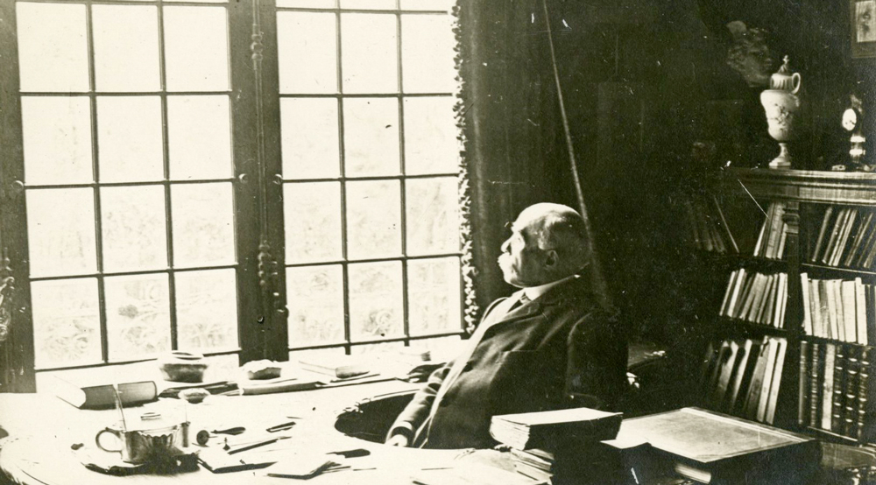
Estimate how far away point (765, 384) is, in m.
3.914
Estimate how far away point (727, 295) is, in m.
4.125
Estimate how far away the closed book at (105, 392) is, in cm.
282.4
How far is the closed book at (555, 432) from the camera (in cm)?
212.9
